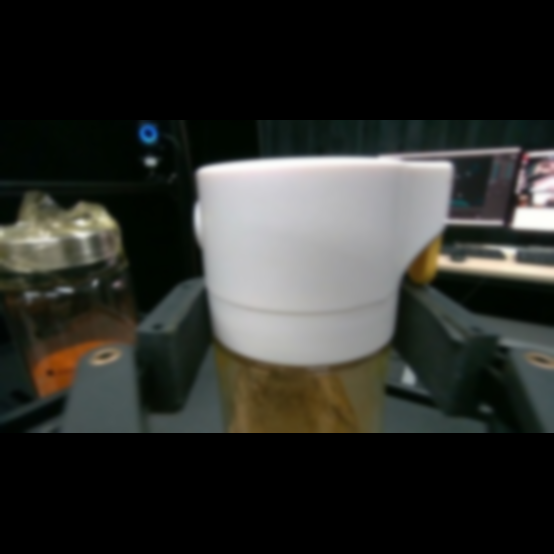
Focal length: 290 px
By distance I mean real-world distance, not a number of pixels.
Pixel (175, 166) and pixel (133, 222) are twenty-six centimetres apart.
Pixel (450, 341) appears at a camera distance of seven centimetres.
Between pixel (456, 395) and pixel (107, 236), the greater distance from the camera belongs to pixel (107, 236).
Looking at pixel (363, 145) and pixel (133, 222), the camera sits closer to pixel (133, 222).
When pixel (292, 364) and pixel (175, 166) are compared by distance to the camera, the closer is pixel (292, 364).
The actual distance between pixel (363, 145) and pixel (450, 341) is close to two hundred thirty-six centimetres.
